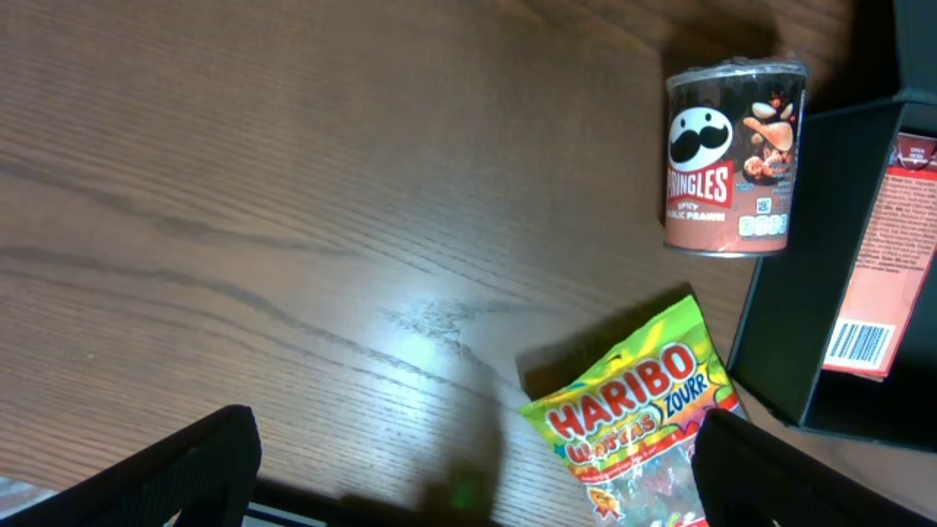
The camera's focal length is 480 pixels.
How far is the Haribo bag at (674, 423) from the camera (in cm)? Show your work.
Actual span ≈ 12.2 cm
Edges: (586, 484), (730, 386)
Span in the image = √((730 − 586)² + (484 − 386)²) = 174 px
Distance from the camera = focal length × actual span / span in the image = 480 × 12.2 / 174 = 33.7 cm
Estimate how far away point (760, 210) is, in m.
0.25
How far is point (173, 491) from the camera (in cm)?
7.1
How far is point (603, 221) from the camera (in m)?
0.33
